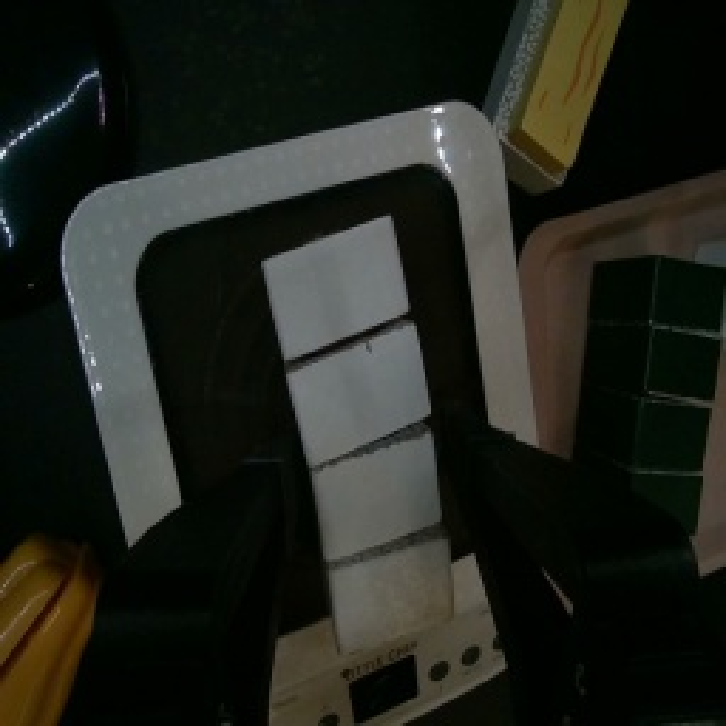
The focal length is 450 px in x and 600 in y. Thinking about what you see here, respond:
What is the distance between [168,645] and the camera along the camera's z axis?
0.224 feet

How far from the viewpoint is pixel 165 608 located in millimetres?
69

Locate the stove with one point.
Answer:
[171, 228]

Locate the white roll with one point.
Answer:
(378, 489)

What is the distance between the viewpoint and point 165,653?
68 millimetres
